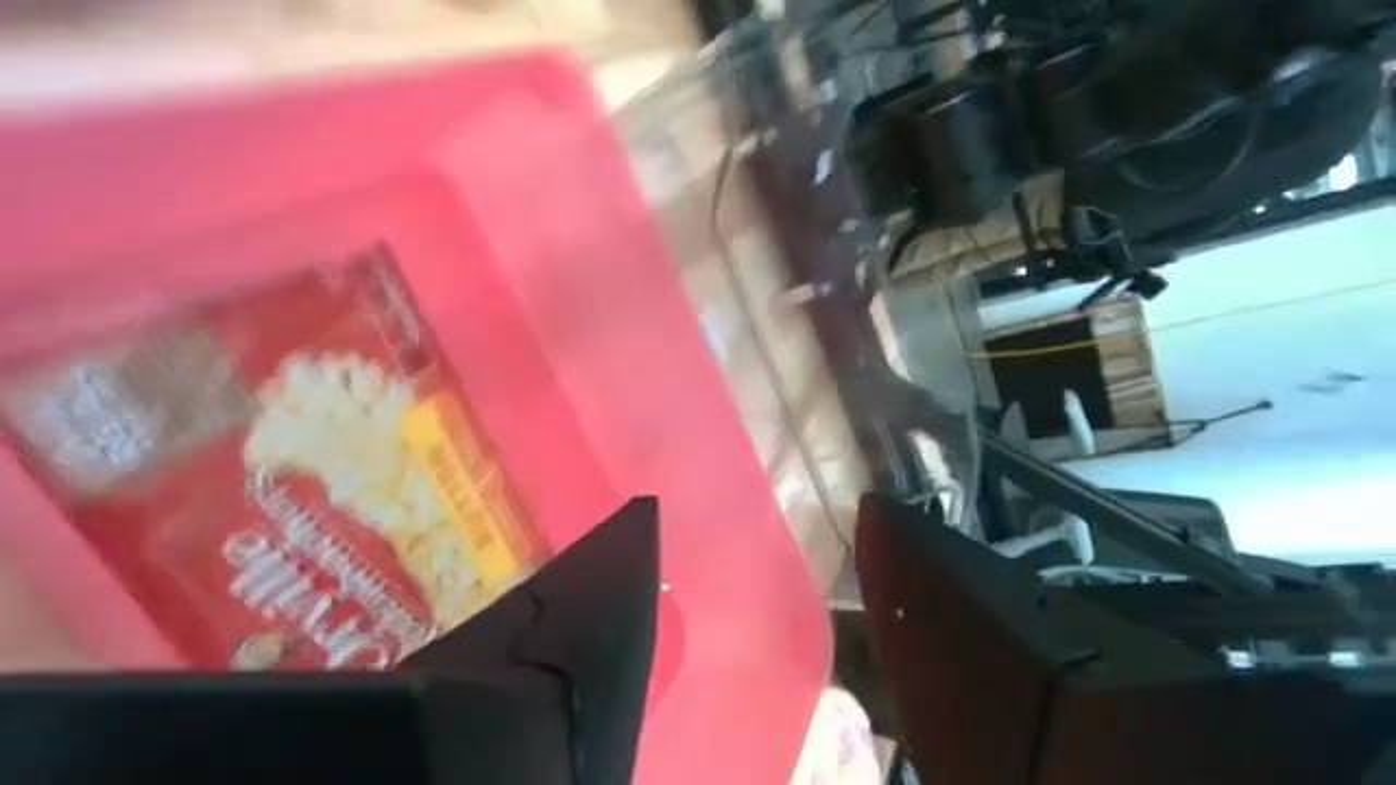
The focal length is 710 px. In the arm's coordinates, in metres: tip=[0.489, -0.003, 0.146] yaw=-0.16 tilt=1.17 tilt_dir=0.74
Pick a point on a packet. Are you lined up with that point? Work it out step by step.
Packet: at (328, 513)
Where the gripper would land, going straight down: (306, 605)
Gap right in the picture ≈ -0.001 m
Gap up in the picture ≈ 0.024 m
Picture right, in the arm's axes = (cos(yaw), sin(yaw)) = (cos(-0.16), sin(-0.16)) = (0.987, -0.159)
Picture up, in the arm's axes = (-sin(yaw), cos(yaw)) = (0.159, 0.987)
Move = gap right × picture right + gap up × picture up = -0.001 × (0.987, -0.159) + 0.024 × (0.159, 0.987) = (0.003, 0.024) m
New position = tip + move = (0.489, -0.003) + (0.003, 0.024) = (0.492, 0.021) m
Length of the move = √(0.003² + 0.024²) = 0.024 m
Lined up (within 0.02 m)? 0.024 ≥ 0.02, so no
